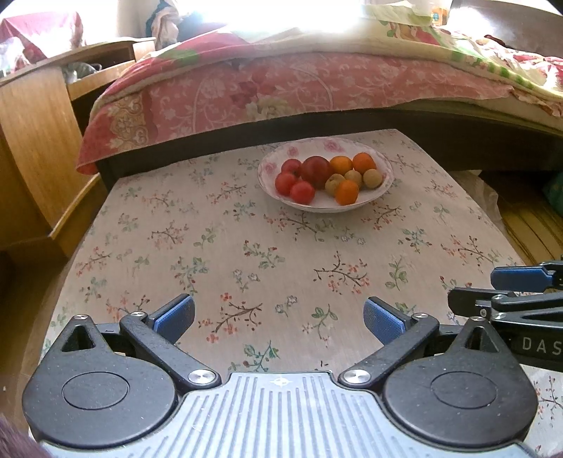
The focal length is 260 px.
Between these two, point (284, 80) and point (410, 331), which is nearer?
point (410, 331)

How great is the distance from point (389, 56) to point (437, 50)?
118 mm

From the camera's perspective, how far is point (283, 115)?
0.42 metres

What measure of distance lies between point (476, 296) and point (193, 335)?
8.94 inches

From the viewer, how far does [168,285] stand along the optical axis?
10.27 inches

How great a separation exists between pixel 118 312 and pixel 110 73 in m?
1.11

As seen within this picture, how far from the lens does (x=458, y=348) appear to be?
0.209 ft

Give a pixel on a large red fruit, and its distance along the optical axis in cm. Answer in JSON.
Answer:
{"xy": [316, 171], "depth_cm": 32.8}

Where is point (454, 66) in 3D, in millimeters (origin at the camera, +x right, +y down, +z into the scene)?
(385, -379, 391)

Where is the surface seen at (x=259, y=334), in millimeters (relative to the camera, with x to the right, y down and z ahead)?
(-19, 84, 218)

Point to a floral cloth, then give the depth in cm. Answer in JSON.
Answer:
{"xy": [246, 254], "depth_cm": 28.6}

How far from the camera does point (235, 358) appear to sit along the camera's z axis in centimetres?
20.2

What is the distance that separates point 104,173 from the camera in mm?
434

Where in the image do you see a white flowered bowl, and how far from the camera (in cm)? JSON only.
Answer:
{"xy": [381, 186], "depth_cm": 31.1}

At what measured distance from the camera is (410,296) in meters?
0.23

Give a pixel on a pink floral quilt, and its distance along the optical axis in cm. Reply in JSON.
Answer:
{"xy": [281, 88], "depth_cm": 40.3}

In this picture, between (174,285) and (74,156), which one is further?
(74,156)

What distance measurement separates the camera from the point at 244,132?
0.44 metres

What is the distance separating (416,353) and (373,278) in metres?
0.18

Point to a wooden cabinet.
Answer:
(31, 140)

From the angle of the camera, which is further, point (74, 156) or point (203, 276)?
point (74, 156)

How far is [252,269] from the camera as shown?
0.887 feet
